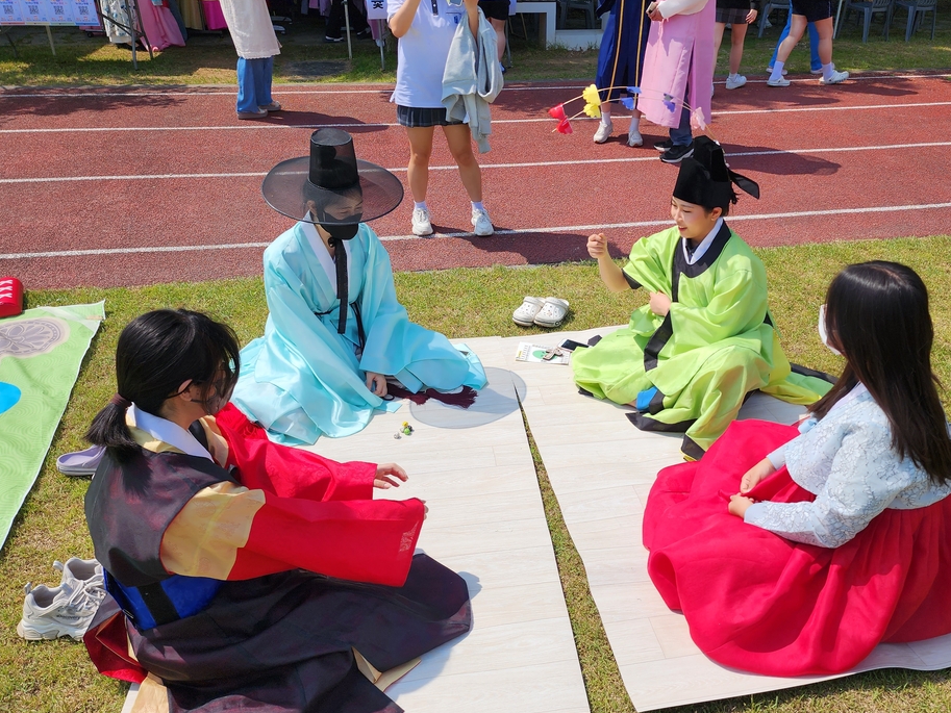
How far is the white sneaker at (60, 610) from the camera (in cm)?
318.6
